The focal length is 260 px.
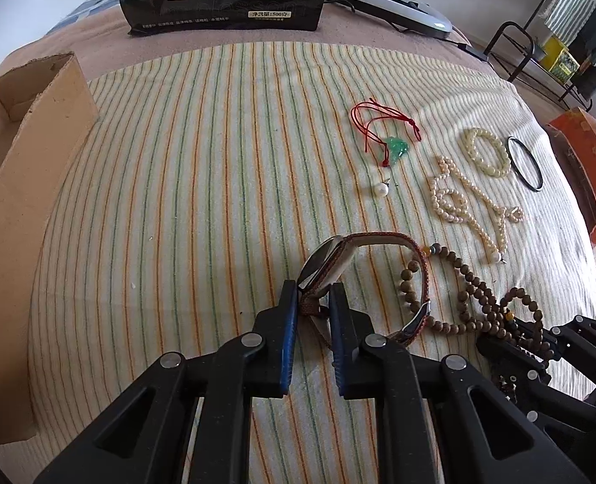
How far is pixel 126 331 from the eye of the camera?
0.350 ft

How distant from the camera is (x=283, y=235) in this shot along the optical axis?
13.7cm

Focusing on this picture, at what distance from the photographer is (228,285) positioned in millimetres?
124

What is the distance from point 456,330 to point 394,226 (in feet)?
0.246

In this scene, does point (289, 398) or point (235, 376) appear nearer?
point (235, 376)

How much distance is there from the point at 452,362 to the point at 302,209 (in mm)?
106

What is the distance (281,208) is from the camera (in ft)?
0.464

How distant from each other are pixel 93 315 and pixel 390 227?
0.573 ft

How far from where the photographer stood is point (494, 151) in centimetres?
19.5

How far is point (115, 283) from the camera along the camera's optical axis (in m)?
0.114

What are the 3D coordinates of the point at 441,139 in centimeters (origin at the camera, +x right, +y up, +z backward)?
(11.9, 8.4, -18.4)

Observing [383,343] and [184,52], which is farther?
[184,52]

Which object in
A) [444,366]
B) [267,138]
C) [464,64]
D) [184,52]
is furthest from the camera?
[464,64]

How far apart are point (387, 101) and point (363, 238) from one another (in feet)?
0.457

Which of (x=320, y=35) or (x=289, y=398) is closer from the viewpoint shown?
(x=289, y=398)

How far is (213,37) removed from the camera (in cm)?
20.1

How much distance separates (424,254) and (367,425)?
0.337 feet

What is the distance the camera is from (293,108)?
0.555 feet

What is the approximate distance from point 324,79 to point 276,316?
187 mm

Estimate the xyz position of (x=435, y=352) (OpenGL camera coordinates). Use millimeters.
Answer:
(77, -65, -126)

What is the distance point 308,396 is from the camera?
11.1cm

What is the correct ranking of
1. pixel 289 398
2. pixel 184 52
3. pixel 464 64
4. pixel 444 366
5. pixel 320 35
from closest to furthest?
pixel 444 366
pixel 289 398
pixel 184 52
pixel 320 35
pixel 464 64

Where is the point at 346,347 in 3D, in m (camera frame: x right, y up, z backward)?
(0.015, -0.034, -0.079)
